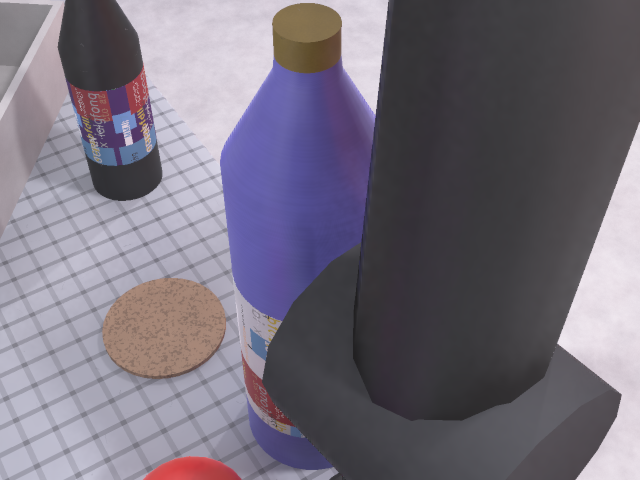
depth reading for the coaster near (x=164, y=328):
65.7 cm
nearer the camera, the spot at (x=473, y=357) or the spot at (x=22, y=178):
The spot at (x=473, y=357)
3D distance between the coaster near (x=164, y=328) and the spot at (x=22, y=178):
20.8 cm
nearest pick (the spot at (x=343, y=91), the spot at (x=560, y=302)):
The spot at (x=560, y=302)
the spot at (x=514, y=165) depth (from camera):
24.4 cm
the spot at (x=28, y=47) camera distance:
85.8 cm
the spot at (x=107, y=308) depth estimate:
67.5 cm
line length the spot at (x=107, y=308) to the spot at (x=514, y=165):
48.6 cm
